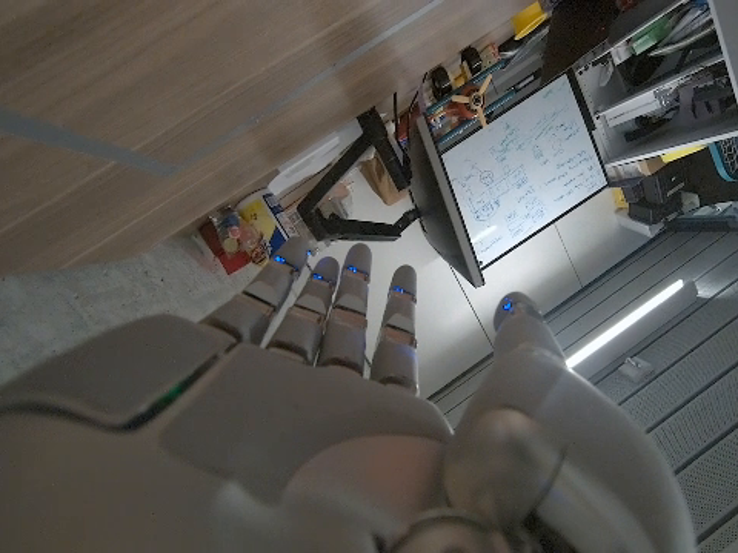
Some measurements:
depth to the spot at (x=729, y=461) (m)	1.11
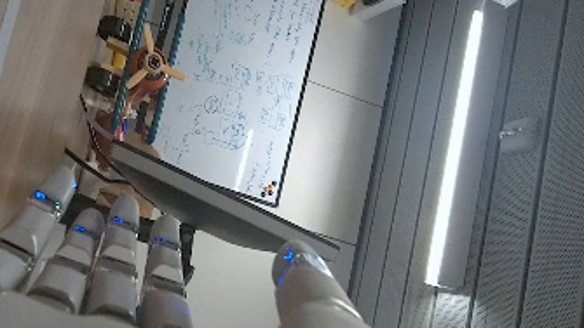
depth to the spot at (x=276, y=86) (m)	2.28
